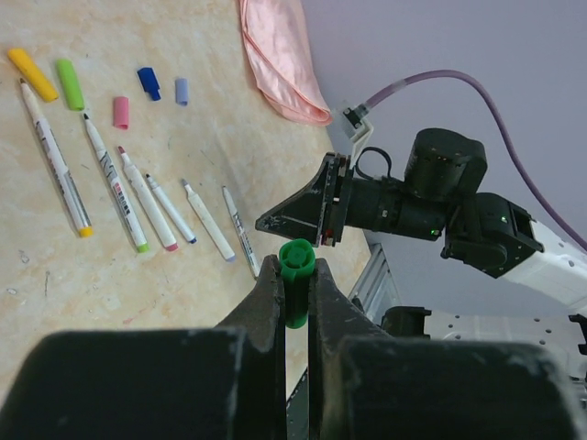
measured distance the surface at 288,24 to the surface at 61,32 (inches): 18.6
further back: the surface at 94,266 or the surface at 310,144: surface at 310,144
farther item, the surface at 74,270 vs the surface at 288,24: surface at 288,24
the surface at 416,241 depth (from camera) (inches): 32.8
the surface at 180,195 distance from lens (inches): 15.6
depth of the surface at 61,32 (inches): 12.5
